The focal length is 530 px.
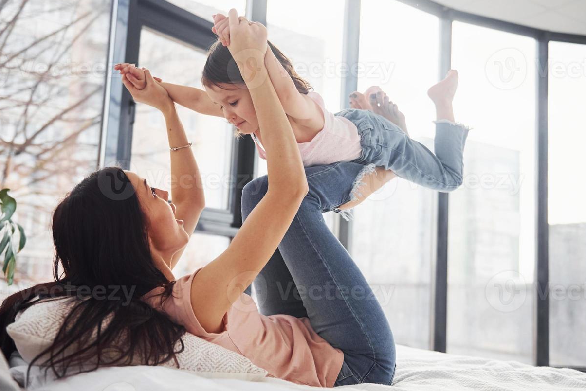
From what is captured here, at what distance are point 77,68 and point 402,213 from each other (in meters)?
2.33

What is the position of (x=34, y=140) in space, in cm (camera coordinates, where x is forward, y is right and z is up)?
(216, -107, 23)

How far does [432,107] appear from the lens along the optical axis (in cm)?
374

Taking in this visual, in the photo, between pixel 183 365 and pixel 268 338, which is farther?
pixel 268 338

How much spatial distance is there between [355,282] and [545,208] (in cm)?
342

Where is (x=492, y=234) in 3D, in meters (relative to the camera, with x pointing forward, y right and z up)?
(4.02, 1.50, -0.30)

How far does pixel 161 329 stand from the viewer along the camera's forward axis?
2.89 feet

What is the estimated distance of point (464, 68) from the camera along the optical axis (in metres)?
4.10

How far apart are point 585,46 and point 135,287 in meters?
4.52

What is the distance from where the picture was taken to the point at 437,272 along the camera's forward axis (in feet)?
12.5

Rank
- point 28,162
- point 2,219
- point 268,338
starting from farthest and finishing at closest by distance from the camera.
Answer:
1. point 28,162
2. point 2,219
3. point 268,338

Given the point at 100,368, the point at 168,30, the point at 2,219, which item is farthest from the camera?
the point at 168,30

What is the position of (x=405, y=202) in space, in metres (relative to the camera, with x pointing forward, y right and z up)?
(3.73, 0.79, -0.05)

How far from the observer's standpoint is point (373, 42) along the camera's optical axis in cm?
371

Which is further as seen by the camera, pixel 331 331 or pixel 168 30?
pixel 168 30

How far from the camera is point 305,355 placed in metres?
1.11

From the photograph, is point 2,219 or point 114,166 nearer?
point 114,166

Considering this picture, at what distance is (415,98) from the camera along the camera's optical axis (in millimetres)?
3774

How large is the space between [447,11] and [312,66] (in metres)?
1.41

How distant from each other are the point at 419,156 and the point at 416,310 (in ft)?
7.92

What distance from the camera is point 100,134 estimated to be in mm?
2376

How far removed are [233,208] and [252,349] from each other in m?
1.82

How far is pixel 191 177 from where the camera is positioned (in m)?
1.54
